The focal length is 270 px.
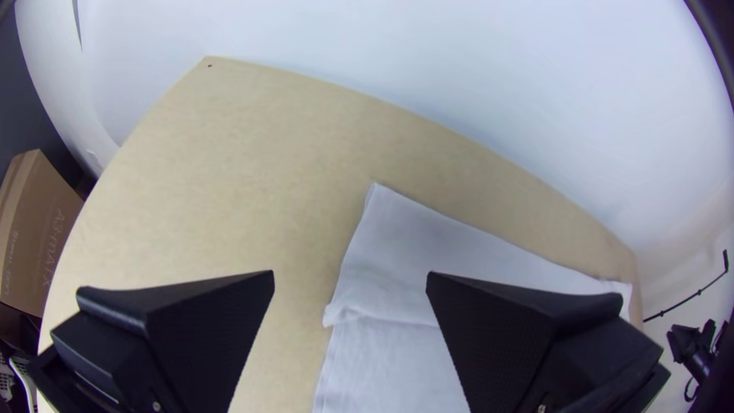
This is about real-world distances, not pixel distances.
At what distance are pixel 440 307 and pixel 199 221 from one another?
198mm

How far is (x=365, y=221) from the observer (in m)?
0.244

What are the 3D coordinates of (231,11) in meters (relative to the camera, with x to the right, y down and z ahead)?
(-0.160, -0.267, 0.254)

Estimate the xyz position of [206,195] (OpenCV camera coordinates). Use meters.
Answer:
(-0.129, -0.013, 0.213)

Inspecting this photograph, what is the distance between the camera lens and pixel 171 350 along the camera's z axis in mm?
43

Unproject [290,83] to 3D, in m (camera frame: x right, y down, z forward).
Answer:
(-0.078, -0.165, 0.311)

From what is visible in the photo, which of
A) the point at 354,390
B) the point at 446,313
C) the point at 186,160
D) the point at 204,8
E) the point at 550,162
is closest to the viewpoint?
the point at 446,313

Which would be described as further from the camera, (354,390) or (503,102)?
(503,102)

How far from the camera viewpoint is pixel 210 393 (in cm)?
5.4

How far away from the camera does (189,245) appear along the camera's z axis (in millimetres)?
189

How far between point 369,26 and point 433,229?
0.824ft

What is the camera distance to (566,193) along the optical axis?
430mm

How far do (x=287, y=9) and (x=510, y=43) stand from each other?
282 mm

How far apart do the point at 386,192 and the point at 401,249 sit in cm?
6.2

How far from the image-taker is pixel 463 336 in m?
0.075

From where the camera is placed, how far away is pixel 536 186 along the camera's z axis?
1.206 feet

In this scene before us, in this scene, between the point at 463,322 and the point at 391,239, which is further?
the point at 391,239

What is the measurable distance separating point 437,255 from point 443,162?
0.129 metres

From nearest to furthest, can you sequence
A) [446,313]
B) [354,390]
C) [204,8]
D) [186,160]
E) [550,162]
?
[446,313]
[354,390]
[186,160]
[204,8]
[550,162]

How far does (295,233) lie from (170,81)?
15.96 inches

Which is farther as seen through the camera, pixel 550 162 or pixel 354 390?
pixel 550 162

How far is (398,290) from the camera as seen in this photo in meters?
0.220

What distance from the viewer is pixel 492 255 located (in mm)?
268
